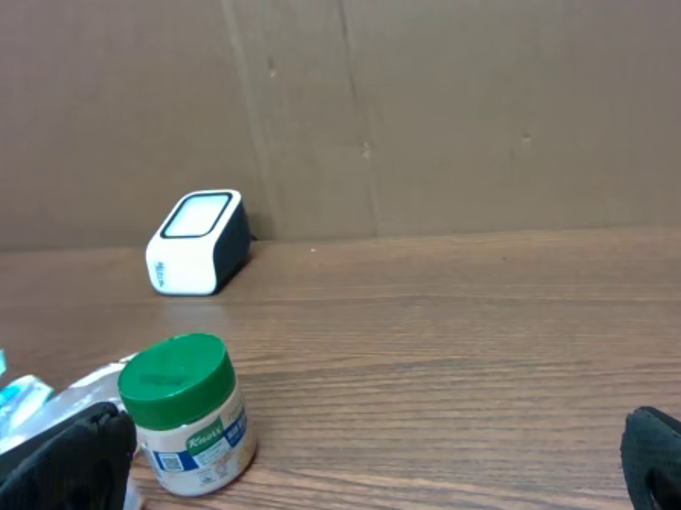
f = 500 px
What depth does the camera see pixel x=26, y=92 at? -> 74.3 centimetres
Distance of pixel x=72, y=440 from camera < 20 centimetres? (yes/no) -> Yes
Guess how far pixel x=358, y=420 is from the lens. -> 36.0 centimetres
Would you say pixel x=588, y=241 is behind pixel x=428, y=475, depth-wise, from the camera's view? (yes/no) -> Yes
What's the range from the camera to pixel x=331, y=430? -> 35.8 centimetres
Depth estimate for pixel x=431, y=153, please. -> 59.6 centimetres
